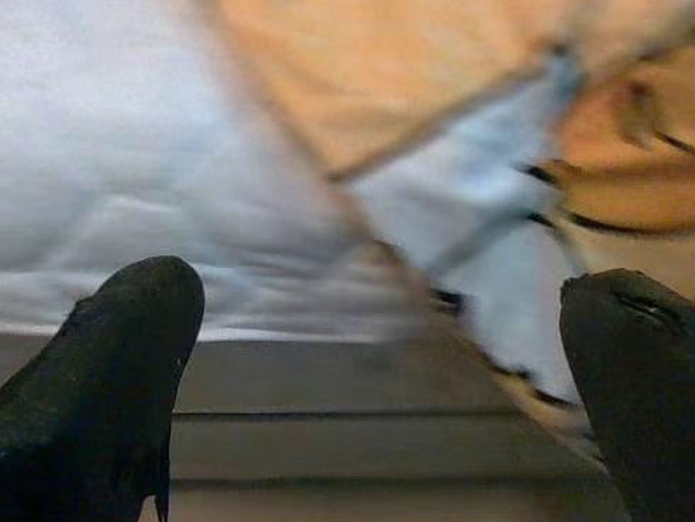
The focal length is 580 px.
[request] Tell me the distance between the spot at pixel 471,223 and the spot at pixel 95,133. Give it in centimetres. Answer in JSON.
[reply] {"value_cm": 24.4}
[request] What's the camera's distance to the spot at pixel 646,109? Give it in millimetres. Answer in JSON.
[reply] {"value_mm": 319}
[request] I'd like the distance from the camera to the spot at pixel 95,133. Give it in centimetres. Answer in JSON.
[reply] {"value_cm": 36.3}
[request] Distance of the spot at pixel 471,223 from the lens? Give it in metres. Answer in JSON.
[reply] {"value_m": 0.318}
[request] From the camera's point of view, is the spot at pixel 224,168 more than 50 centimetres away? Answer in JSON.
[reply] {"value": false}
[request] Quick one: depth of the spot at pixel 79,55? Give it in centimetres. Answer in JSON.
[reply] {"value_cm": 38.2}
